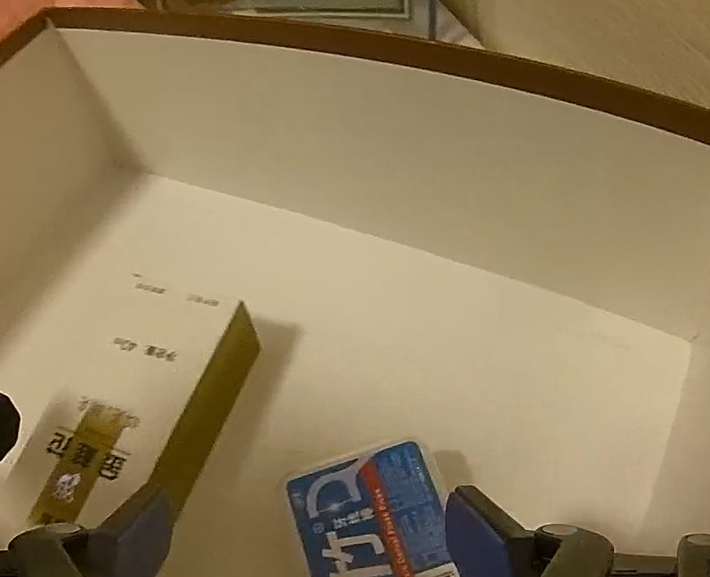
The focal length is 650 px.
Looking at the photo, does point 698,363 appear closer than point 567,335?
Yes

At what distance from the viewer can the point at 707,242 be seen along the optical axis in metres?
0.219

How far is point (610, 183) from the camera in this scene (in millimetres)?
226

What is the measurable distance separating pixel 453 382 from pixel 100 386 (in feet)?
0.464

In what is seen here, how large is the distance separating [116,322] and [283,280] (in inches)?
3.27

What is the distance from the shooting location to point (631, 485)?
0.232m

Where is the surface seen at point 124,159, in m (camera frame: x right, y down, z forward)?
(-0.134, -0.077, 0.370)

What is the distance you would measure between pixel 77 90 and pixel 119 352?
6.45 inches

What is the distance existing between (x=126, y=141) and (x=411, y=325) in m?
0.196

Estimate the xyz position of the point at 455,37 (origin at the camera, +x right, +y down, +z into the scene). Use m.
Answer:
(0.070, -0.170, 0.427)

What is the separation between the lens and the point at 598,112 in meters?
0.206

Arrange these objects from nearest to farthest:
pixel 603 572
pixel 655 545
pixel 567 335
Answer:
pixel 603 572 < pixel 655 545 < pixel 567 335

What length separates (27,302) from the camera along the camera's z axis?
325mm

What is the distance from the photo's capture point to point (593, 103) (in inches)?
8.09

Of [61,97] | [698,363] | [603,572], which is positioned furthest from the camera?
[61,97]

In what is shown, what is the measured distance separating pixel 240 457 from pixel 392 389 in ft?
0.222

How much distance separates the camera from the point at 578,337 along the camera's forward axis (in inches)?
10.81

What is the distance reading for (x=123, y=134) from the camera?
354 mm

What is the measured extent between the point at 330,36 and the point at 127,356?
14.6 centimetres

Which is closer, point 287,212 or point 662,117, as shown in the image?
point 662,117

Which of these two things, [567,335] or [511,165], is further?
[567,335]

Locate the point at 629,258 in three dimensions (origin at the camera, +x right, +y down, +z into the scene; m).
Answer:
(0.109, -0.013, 0.249)

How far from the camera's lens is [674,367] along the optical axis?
0.854 ft
